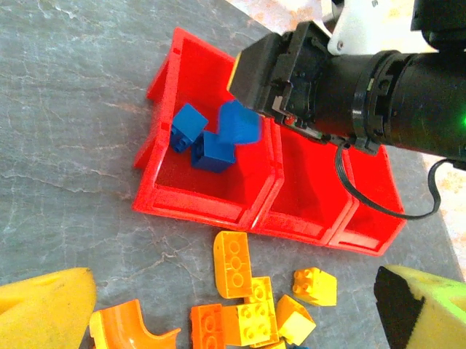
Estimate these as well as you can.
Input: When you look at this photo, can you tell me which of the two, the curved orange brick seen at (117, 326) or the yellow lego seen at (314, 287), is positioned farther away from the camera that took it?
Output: the yellow lego
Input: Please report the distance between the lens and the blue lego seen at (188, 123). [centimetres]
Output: ~30.3 centimetres
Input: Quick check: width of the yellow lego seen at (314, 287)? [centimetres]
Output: ~5.1 centimetres
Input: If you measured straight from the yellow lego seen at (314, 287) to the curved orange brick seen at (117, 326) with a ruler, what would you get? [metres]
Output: ~0.209 metres
